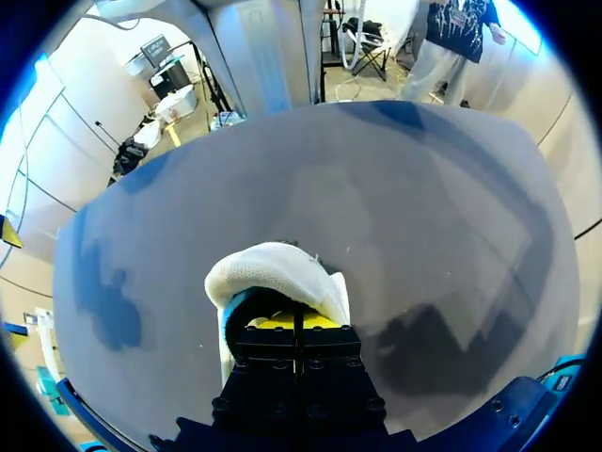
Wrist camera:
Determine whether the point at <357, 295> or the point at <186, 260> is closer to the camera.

The point at <357, 295> is nearer the lens.

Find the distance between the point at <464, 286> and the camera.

The camera is 15.5cm from the point at <464, 286>.

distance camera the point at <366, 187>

About 20.8cm from the camera.

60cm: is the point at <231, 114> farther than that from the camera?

yes

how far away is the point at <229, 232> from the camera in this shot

Its depth is about 20.7cm.

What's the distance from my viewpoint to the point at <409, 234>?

About 18.4cm from the camera.

